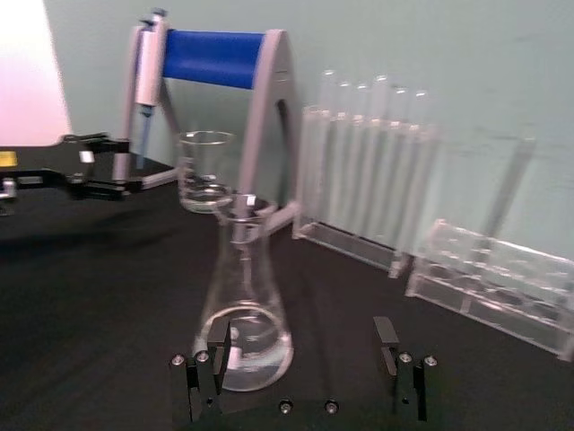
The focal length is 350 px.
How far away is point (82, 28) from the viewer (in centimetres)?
81.8

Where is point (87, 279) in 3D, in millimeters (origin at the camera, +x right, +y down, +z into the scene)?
(-229, 74, 407)

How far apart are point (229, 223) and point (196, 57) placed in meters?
0.349

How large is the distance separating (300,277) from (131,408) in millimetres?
227

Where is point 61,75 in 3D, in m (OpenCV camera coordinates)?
(-0.610, -0.382, 0.956)

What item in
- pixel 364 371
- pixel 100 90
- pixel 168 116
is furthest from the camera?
pixel 100 90

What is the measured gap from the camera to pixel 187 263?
445 millimetres

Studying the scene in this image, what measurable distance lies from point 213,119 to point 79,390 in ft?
1.641

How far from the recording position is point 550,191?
0.375 m

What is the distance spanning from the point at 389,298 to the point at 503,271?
146 millimetres

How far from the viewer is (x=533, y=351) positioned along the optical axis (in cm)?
34.4

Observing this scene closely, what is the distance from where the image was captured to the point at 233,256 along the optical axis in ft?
0.826

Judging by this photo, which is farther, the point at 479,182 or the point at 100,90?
the point at 100,90

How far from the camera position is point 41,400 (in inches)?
10.53

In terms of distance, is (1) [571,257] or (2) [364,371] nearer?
(2) [364,371]

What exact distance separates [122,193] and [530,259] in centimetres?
46.9

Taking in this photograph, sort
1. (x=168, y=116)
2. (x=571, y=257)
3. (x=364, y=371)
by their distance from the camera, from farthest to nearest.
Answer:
1. (x=168, y=116)
2. (x=571, y=257)
3. (x=364, y=371)

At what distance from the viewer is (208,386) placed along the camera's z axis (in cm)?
12.8

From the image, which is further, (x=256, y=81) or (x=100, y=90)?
(x=100, y=90)

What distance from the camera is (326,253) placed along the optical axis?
0.482 m

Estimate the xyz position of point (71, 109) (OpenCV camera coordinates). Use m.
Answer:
(-0.600, -0.300, 0.984)

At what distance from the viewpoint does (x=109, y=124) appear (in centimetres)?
89.0

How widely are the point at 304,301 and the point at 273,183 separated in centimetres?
27.3
